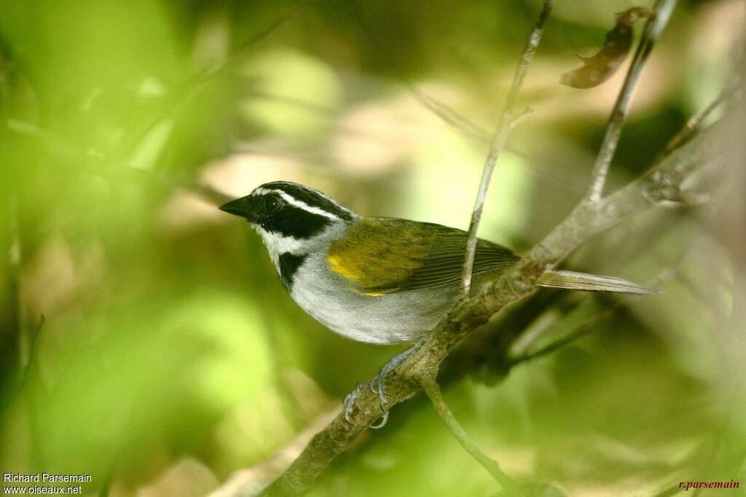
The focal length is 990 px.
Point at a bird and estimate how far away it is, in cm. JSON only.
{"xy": [377, 268], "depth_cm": 33.7}
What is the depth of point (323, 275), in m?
0.33
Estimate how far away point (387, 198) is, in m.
0.41
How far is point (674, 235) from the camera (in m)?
0.42
